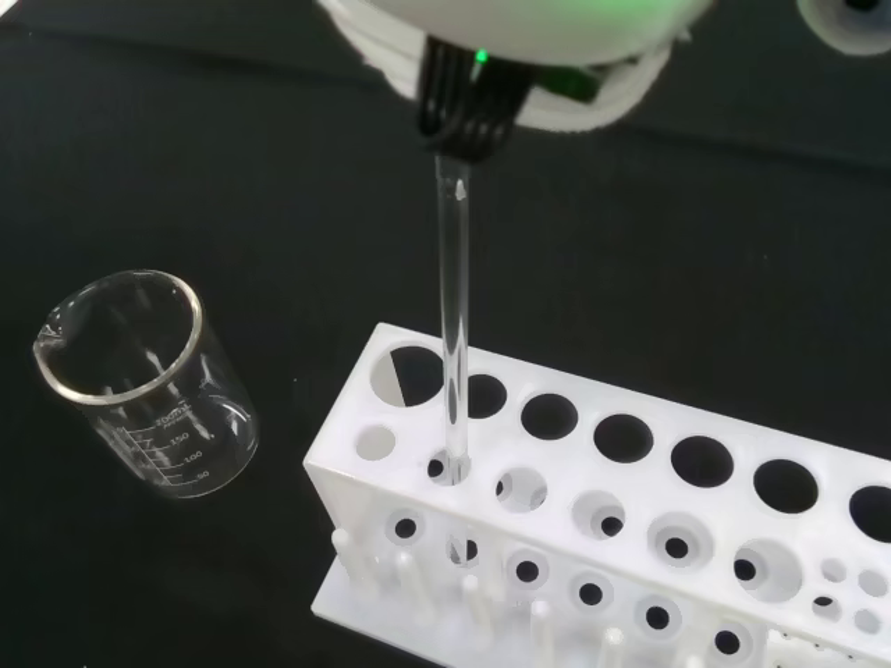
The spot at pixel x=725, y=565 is 9 cm above the table.
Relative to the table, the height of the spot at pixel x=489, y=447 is 9 cm.
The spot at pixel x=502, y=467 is 9 cm above the table.
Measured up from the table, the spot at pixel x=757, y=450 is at 9 cm.
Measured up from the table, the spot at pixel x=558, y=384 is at 9 cm.
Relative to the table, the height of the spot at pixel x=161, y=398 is 9 cm.
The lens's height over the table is 38 cm.
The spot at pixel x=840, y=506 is 9 cm above the table.
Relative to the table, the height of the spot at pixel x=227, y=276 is 0 cm.
